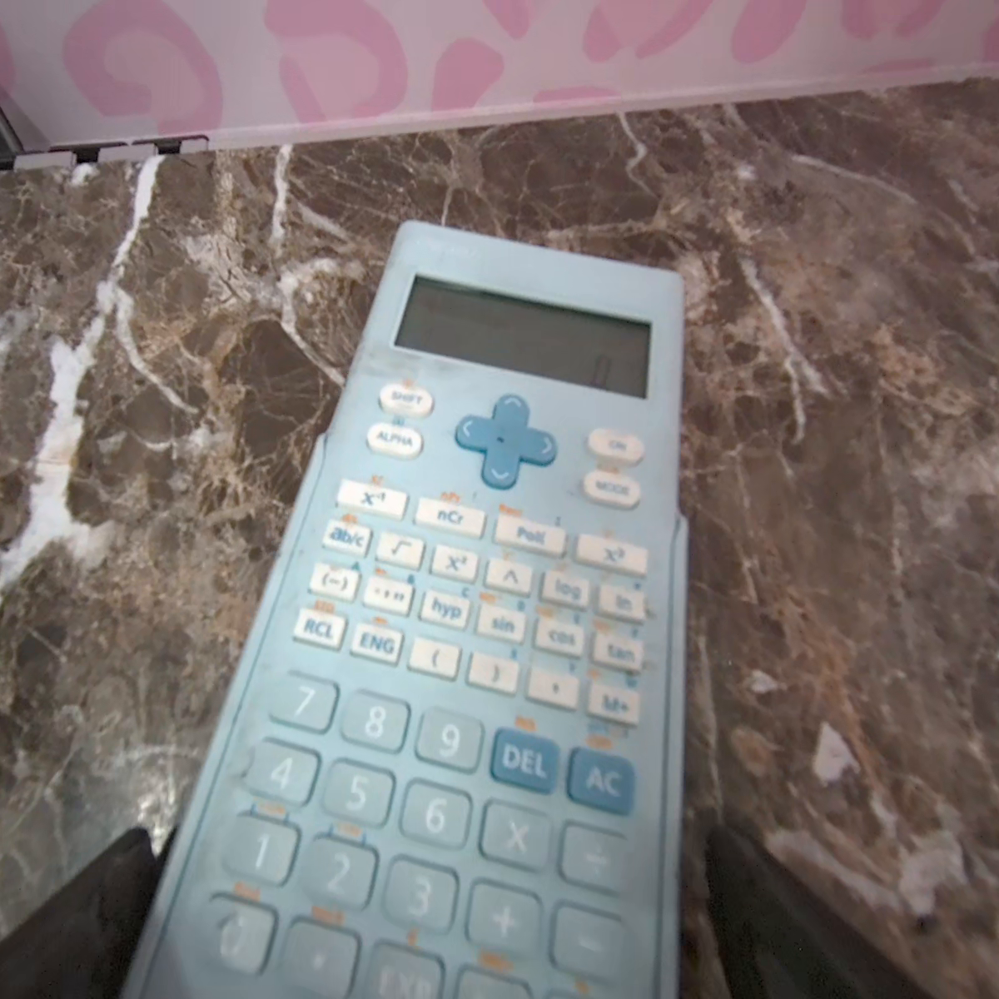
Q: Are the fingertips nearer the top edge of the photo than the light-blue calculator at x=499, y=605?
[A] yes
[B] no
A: B
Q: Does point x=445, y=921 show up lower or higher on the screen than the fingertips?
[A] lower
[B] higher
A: A
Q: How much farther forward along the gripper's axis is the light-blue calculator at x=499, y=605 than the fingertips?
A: 0.015 m
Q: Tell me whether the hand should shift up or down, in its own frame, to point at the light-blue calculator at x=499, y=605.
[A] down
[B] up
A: B
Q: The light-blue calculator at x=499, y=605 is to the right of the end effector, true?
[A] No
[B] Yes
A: B
